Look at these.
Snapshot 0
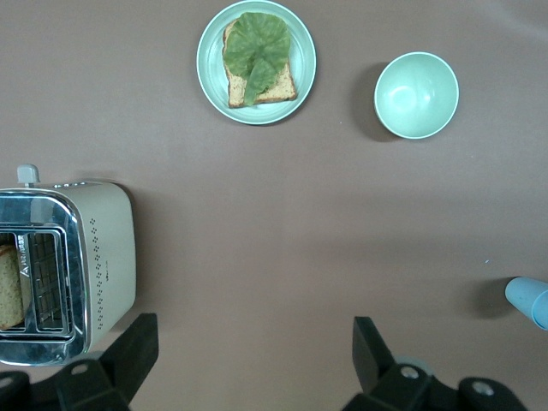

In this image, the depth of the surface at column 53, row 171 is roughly 0.60m.
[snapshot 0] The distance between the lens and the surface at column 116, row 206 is 0.54m.
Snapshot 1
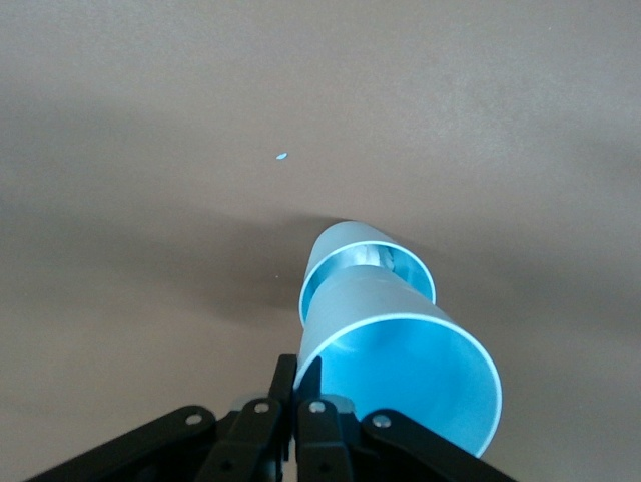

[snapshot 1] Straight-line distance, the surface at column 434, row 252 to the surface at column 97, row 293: 0.25m.
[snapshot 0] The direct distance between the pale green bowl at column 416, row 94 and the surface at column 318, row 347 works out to 0.50m.
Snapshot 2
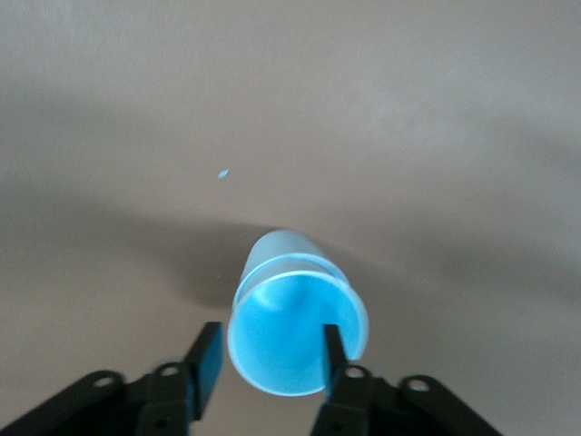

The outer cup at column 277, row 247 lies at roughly 0.24m from the camera.
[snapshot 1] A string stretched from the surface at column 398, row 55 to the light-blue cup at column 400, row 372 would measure 0.19m.
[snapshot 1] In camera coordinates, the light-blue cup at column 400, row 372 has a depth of 0.20m.
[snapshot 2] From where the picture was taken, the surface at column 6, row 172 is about 0.26m away.
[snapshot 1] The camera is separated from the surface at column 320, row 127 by 0.26m.
